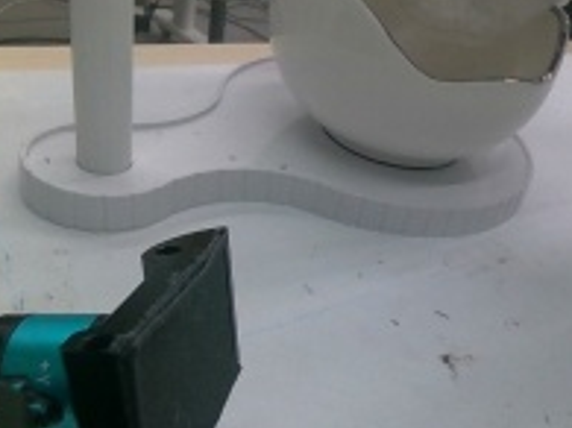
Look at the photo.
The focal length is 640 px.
Prompt: Could you estimate how far the spot at 558,127 is from the camera? Answer in cm.
Response: 42.4 cm

Prompt: How much distance separates the camera from the bowl at pixel 415,74? Answer in cm.
Response: 24.8 cm

Prompt: How much distance separates the camera from the spot at 247,148? Answer in cm.
Response: 29.5 cm

Prompt: Is the spot at 423,101 farther from the camera than the spot at 555,403? Reply YES or NO.
Response: YES

Prompt: Estimate the distance that separates the bowl at pixel 415,74 and the spot at 247,148. Answer in cm.
Response: 8.5 cm

Prompt: From where this photo was taken, how far away is the spot at 200,159? Answer in cm.
Response: 27.9 cm

